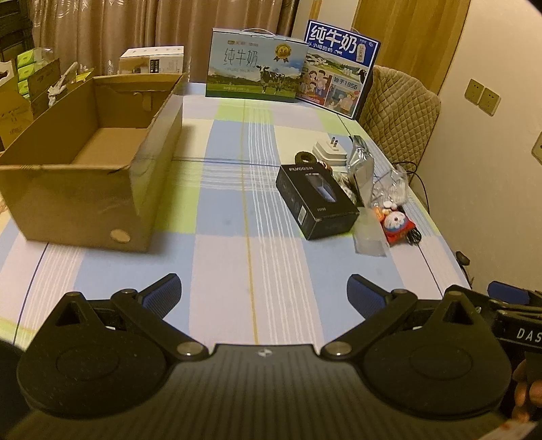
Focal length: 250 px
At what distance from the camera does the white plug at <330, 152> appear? approx. 19.8 in
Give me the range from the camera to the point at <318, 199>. approx. 14.0 in
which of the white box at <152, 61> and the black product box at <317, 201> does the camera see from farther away the white box
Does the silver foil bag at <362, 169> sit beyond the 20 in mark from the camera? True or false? false
